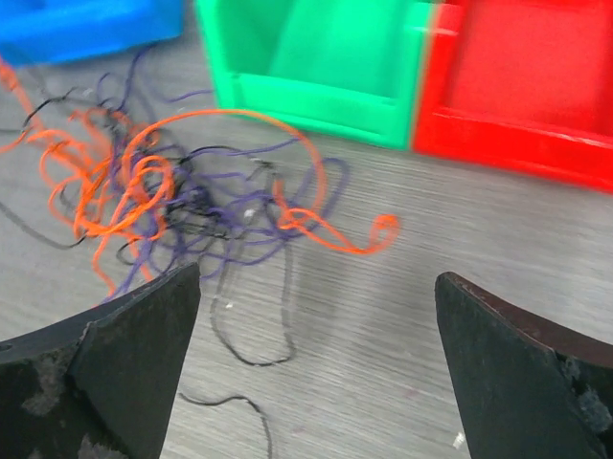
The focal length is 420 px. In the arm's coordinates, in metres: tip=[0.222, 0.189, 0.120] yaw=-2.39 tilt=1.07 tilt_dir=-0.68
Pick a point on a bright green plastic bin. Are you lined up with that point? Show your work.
Bright green plastic bin: at (313, 59)
Where the gripper would land if lowered straight down: (362, 287)
Gap right in the picture: about -0.030 m
Gap up in the picture: about 0.153 m
Picture right, in the arm's axes = (cos(yaw), sin(yaw)) = (cos(-2.39), sin(-2.39)) = (-0.731, -0.683)
Picture up, in the arm's axes = (-sin(yaw), cos(yaw)) = (0.683, -0.731)
Move = gap right * picture right + gap up * picture up = -0.030 * (-0.731, -0.683) + 0.153 * (0.683, -0.731) = (0.126, -0.091) m
Goal = tip + move = (0.222, 0.189) + (0.126, -0.091) = (0.348, 0.098) m
Distance to move = sqrt(0.126^2 + (-0.091)^2) = 0.155 m
Lined up (within 0.02 m)? 0.155 >= 0.02, so no
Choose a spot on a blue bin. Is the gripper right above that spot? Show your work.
Blue bin: at (40, 31)
Where the gripper would land if lowered straight down: (362, 287)
Gap right in the picture: about -0.202 m
Gap up in the picture: about 0.167 m
Picture right, in the arm's axes = (cos(yaw), sin(yaw)) = (cos(-2.39), sin(-2.39)) = (-0.731, -0.683)
Picture up, in the arm's axes = (-sin(yaw), cos(yaw)) = (0.683, -0.731)
Move = gap right * picture right + gap up * picture up = -0.202 * (-0.731, -0.683) + 0.167 * (0.683, -0.731) = (0.262, 0.016) m
Goal = tip + move = (0.222, 0.189) + (0.262, 0.016) = (0.484, 0.205) m
Distance to move = sqrt(0.262^2 + 0.016^2) = 0.262 m
Lined up (within 0.02 m)? 0.262 >= 0.02, so no
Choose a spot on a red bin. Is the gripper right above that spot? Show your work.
Red bin: at (576, 85)
Where the gripper would land if lowered straight down: (362, 287)
Gap right in the picture: about 0.129 m
Gap up in the picture: about 0.116 m
Picture right, in the arm's axes = (cos(yaw), sin(yaw)) = (cos(-2.39), sin(-2.39)) = (-0.731, -0.683)
Picture up, in the arm's axes = (-sin(yaw), cos(yaw)) = (0.683, -0.731)
Move = gap right * picture right + gap up * picture up = 0.129 * (-0.731, -0.683) + 0.116 * (0.683, -0.731) = (-0.015, -0.173) m
Goal = tip + move = (0.222, 0.189) + (-0.015, -0.173) = (0.207, 0.016) m
Distance to move = sqrt((-0.015)^2 + (-0.173)^2) = 0.174 m
Lined up (within 0.02 m)? 0.174 >= 0.02, so no
